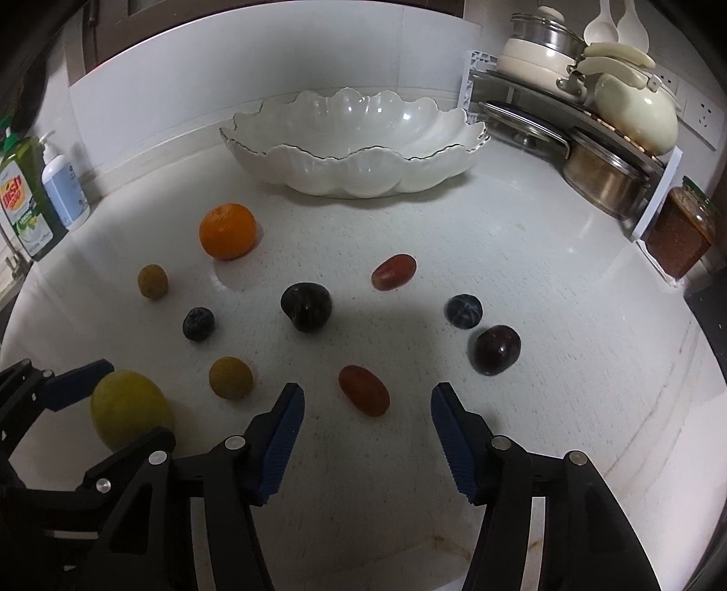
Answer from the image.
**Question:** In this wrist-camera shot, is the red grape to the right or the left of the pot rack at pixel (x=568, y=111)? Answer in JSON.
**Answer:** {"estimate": "left"}

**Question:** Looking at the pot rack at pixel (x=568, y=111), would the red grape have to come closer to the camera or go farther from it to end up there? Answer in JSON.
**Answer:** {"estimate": "farther"}

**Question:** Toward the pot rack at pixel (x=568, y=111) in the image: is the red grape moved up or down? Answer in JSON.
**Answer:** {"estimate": "up"}

